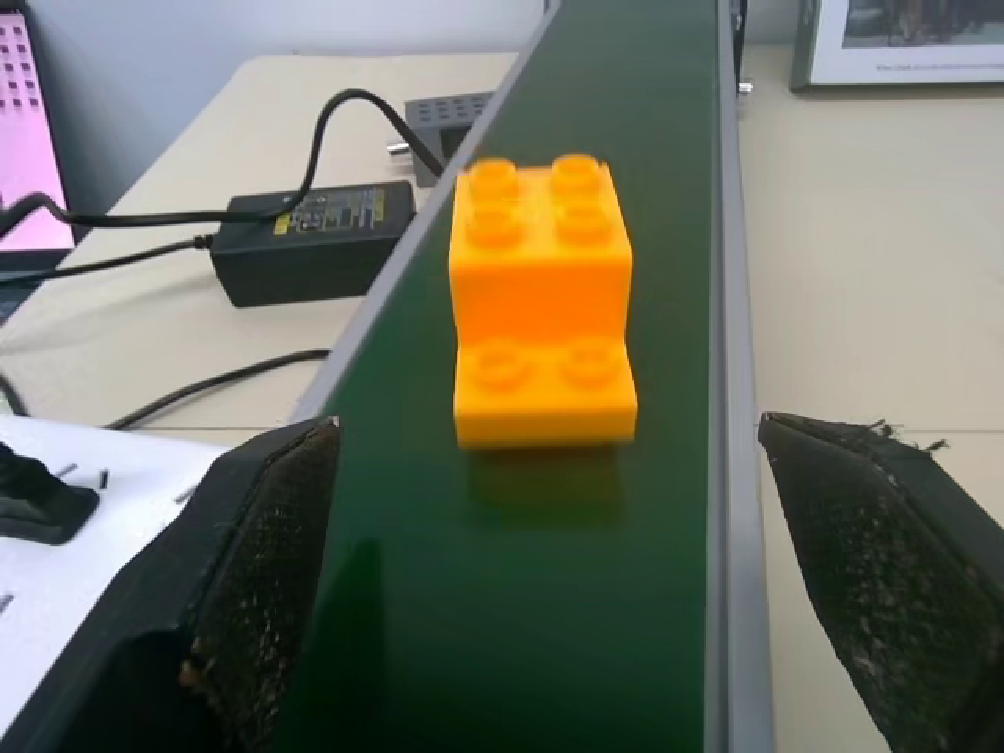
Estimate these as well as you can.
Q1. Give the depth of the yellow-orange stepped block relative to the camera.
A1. 12.0 cm

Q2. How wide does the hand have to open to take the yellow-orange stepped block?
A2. 3.4 cm

